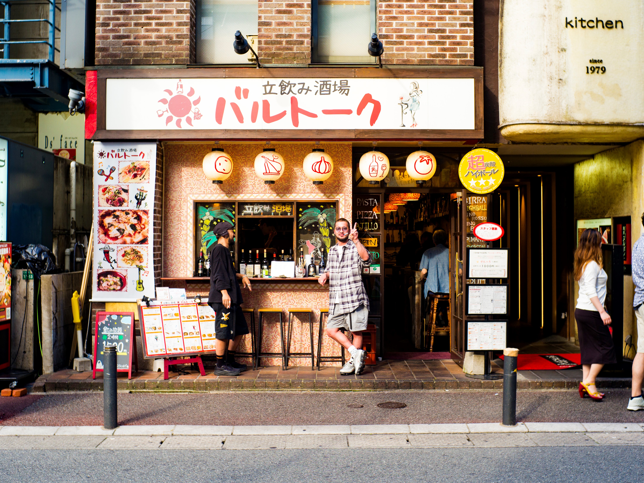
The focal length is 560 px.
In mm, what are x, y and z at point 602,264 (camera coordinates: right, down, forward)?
(3972, 320, 7822)

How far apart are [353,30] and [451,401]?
569cm

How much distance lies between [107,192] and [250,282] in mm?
2443

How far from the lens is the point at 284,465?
4911mm

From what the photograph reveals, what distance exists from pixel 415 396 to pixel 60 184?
7.14 m

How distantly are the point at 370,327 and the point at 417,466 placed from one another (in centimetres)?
370

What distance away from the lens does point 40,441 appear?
221 inches

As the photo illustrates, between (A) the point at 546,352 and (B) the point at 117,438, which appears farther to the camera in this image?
(A) the point at 546,352

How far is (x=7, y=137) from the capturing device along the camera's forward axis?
9.95 meters

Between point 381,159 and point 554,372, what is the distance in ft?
13.0

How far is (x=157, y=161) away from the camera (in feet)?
27.0

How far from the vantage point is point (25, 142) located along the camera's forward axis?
37.1 ft

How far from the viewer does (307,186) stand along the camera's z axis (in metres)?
8.49

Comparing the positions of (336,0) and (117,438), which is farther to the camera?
(336,0)

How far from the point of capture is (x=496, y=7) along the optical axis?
829cm

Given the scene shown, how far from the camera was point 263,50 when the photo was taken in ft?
27.1

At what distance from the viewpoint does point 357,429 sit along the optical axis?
5.89m

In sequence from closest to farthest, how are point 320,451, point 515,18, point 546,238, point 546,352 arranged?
point 320,451
point 515,18
point 546,352
point 546,238

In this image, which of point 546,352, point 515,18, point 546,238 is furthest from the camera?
point 546,238

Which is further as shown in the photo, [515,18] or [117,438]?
[515,18]

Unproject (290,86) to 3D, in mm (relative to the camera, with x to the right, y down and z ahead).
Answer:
(-446, -2218, 7991)

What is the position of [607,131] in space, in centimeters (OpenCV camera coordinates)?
(397, -153, 769)

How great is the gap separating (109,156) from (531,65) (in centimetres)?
613
